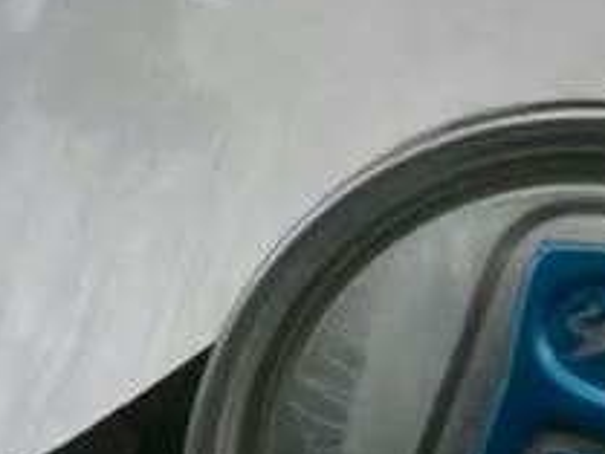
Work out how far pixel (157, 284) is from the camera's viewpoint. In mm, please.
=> 249 mm
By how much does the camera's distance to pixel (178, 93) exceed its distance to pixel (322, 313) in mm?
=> 190 mm
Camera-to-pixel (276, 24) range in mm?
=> 274 mm
